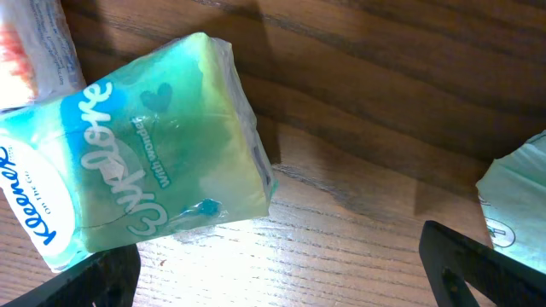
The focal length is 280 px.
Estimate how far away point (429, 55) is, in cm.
9.0
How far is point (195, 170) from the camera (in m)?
0.069
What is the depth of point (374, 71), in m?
0.092
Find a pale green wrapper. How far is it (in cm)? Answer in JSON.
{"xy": [516, 196], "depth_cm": 7.5}
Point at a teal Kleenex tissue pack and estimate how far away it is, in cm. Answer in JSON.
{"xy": [146, 170], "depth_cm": 6.8}
